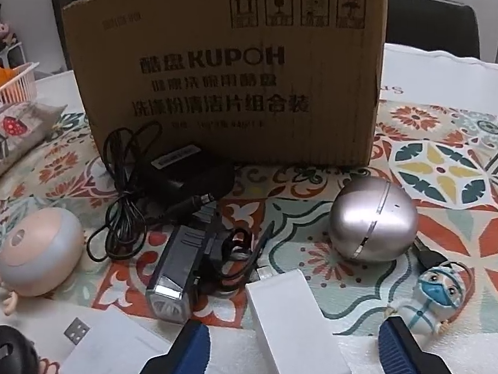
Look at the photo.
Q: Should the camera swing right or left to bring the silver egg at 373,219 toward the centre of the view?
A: right
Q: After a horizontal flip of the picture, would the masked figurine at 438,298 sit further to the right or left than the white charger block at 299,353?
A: left
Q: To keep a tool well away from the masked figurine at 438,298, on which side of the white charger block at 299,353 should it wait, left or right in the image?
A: left
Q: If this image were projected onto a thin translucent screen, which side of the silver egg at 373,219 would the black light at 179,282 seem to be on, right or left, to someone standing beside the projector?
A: left
